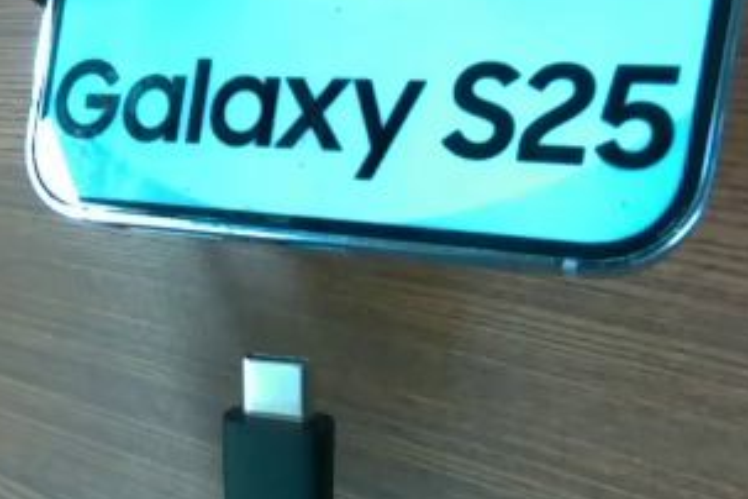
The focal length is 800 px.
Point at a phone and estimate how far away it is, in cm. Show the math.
Position in the image: (396, 85)
Edge pixels: (35, 96), (727, 96)
Size in the image = 727 - 35 = 692 px
Actual size ≈ 7.0 cm
Depth = focal length × actual size / size in the image = 800 × 7.0 / 692 = 8.1 cm
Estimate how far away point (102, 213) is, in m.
0.09
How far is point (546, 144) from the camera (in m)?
0.07
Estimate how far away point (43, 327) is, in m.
0.31
